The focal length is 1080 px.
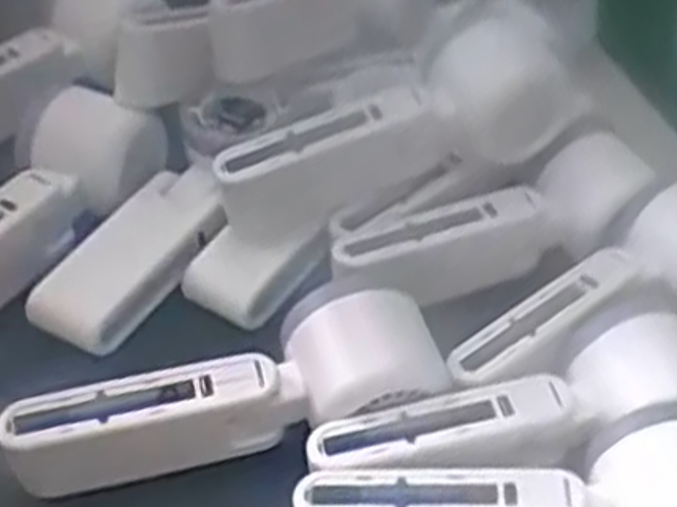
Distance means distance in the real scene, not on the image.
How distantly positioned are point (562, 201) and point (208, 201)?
0.160 meters

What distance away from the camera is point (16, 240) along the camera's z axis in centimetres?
47.1

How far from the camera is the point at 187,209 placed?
48.8cm

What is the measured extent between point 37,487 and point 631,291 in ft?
0.810

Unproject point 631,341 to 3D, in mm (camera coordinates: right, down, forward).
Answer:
(113, 34, 407)

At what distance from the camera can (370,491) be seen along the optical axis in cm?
37.9

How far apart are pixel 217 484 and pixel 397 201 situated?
148 millimetres

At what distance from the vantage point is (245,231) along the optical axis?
476 millimetres

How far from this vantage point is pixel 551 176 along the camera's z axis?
19.53 inches

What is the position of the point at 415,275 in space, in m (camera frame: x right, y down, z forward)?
(0.033, 0.010, 0.467)

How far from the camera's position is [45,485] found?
16.15 inches

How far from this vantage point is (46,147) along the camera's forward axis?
1.630ft

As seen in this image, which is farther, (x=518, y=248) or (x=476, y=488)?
(x=518, y=248)

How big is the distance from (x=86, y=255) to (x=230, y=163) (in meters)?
0.075

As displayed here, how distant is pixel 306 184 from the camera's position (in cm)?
47.2

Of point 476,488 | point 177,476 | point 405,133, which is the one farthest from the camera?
point 405,133

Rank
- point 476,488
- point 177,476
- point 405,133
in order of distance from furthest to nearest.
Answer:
point 405,133
point 177,476
point 476,488

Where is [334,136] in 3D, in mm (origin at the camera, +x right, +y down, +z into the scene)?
(-1, -50, 469)

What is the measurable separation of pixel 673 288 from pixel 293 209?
0.168 metres

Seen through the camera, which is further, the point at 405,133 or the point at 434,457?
the point at 405,133

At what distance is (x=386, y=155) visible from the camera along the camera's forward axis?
47.5 centimetres

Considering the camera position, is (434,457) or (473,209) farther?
(473,209)

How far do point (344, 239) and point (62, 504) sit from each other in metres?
0.157
